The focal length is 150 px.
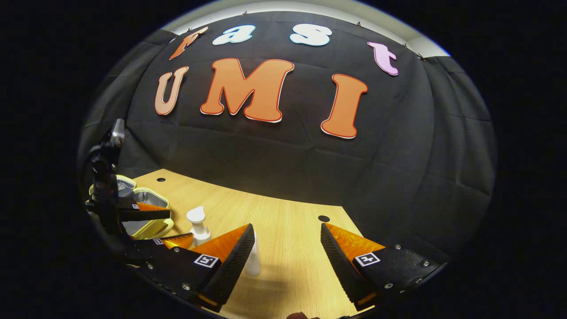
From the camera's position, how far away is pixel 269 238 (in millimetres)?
373

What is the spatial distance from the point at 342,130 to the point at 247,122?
35.5cm

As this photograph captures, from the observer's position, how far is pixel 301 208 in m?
0.585

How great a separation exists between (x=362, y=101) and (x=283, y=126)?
1.099ft

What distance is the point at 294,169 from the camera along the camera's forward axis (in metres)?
0.562

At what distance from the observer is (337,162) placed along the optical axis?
542mm

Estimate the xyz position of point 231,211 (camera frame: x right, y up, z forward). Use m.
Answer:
(-0.198, -0.195, 0.465)

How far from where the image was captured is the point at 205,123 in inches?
19.47

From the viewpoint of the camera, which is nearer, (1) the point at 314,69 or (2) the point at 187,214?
(2) the point at 187,214

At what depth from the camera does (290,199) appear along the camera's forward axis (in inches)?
24.58

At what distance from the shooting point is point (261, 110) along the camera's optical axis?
47.1 cm

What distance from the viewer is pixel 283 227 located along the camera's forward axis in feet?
1.451

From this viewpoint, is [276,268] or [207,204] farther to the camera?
[207,204]

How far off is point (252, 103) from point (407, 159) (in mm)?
743

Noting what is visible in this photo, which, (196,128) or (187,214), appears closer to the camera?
(187,214)

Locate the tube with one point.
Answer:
[253,263]

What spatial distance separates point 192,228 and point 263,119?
438 mm

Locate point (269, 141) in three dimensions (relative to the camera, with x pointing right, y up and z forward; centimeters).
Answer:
(-5.9, 9.3, 52.0)
